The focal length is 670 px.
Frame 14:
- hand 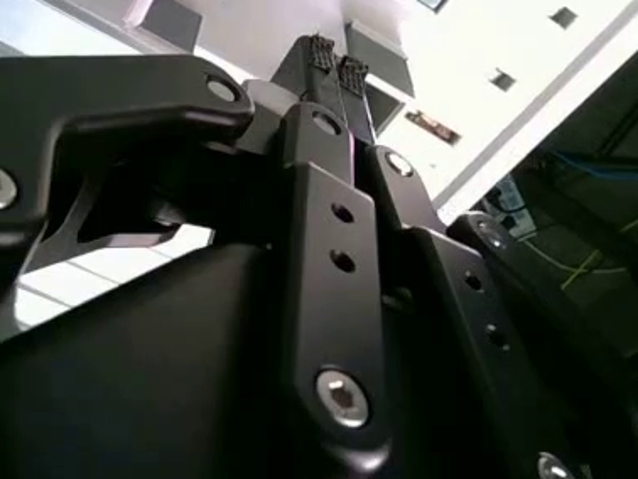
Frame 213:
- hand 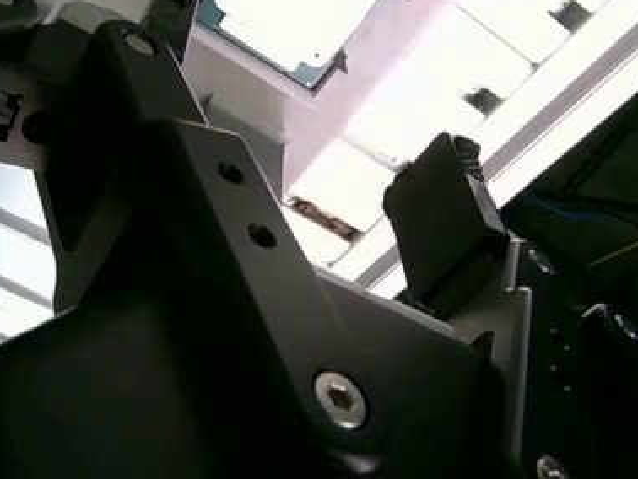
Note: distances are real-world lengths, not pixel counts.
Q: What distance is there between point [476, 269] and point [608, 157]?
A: Approximately 1154 millimeters.
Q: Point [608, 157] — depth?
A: Approximately 1181 millimeters.
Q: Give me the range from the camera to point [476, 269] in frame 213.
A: Approximately 134 millimeters.
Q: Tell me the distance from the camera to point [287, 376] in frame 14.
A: Approximately 71 millimeters.
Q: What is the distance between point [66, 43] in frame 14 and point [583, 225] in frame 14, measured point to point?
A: Approximately 1285 millimeters.
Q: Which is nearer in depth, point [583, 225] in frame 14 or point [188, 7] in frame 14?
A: Point [188, 7] in frame 14.
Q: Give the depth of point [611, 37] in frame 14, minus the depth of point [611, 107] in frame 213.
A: 78 millimeters.
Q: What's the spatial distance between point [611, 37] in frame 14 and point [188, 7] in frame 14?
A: Approximately 202 millimeters.
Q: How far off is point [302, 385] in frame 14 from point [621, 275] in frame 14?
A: Approximately 1604 millimeters.
